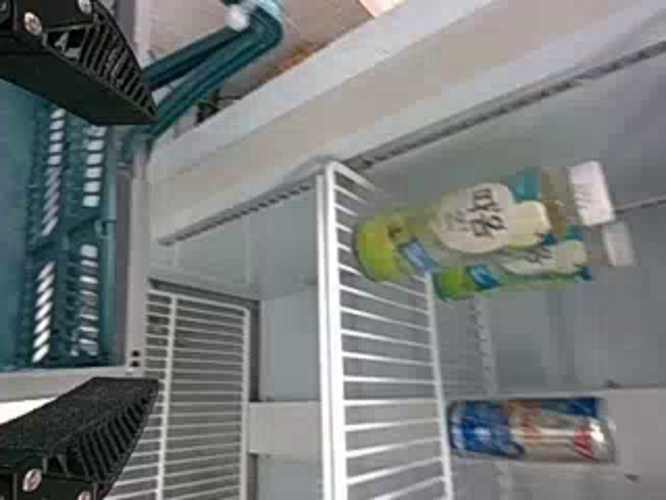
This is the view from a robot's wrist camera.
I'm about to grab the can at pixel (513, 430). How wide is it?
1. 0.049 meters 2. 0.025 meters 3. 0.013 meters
1.
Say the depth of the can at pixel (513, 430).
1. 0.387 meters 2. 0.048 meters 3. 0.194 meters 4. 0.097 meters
1.
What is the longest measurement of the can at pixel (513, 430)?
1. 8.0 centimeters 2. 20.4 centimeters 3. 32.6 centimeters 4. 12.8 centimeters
4.
